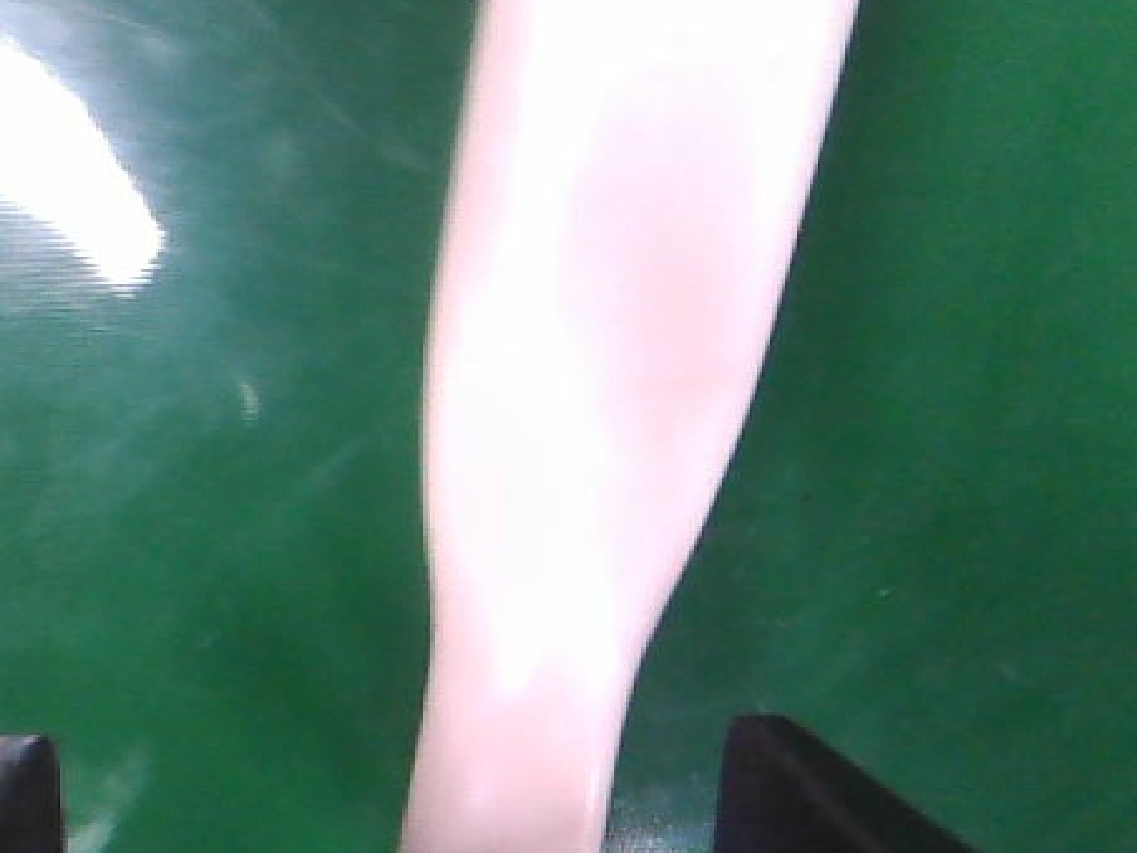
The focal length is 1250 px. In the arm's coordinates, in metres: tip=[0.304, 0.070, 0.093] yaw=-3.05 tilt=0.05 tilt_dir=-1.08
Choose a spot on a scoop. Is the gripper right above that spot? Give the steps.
Scoop: pixel (652, 79)
Going straight down, the gripper lands at: (395, 521)
Gap right in the picture ≈ 0.026 m
Gap up in the picture ≈ 0.069 m
Picture right, in the arm's axes = (cos(yaw), sin(yaw)) = (cos(-3.05), sin(-3.05)) = (-0.996, -0.091)
Picture up, in the arm's axes = (-sin(yaw), cos(yaw)) = (0.091, -0.996)
Move = gap right · picture right + gap up · picture up = 0.026 · (-0.996, -0.091) + 0.069 · (0.091, -0.996) = (-0.020, -0.071) m
Target = tip + move = (0.304, 0.070) + (-0.020, -0.071) = (0.284, -0.001) m
Length of the move = √((-0.020)² + (-0.071)²) = 0.074 m
Lined up (within 0.02 m)? 0.074 ≥ 0.02, so no
